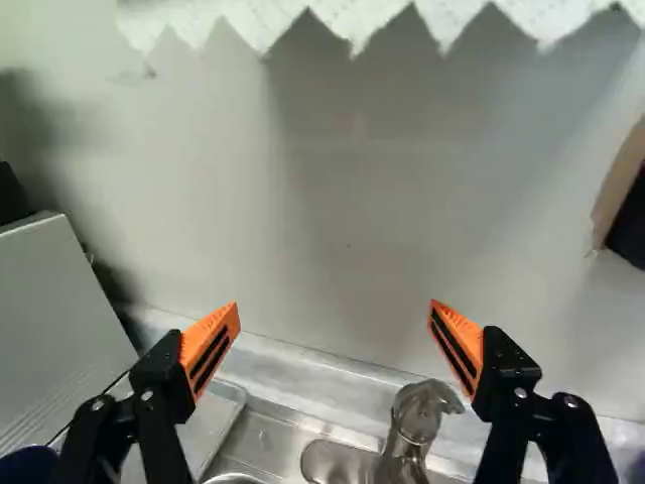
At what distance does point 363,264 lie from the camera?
0.308 metres

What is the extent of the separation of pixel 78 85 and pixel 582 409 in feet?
1.836

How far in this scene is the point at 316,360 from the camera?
39.3 centimetres

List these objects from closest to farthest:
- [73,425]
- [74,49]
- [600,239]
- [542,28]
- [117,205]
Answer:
[73,425], [542,28], [600,239], [74,49], [117,205]

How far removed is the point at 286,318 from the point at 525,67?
1.305ft

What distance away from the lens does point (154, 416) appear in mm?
95

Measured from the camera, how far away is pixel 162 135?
0.991 feet

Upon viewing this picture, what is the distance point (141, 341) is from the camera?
1.611 feet

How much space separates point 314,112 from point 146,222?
1.057ft

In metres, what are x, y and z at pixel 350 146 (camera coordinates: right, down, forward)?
(0.020, -0.110, 0.249)

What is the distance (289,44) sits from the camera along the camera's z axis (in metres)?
0.222

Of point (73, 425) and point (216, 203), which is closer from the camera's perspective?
point (73, 425)

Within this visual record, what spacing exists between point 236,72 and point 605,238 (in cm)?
40.1

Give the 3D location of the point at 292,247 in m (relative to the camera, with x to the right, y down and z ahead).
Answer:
(-0.052, -0.007, 0.326)

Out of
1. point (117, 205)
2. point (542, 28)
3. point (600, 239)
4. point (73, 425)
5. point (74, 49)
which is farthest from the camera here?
point (117, 205)

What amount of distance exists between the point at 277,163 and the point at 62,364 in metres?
0.422

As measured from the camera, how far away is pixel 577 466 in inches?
3.01

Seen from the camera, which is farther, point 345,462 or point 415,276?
point 345,462

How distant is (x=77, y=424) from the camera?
91mm

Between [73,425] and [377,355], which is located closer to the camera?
[73,425]

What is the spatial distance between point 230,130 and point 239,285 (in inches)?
8.89

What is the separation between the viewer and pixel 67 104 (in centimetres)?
32.0

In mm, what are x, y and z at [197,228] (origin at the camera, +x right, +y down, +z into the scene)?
(-199, -36, 356)
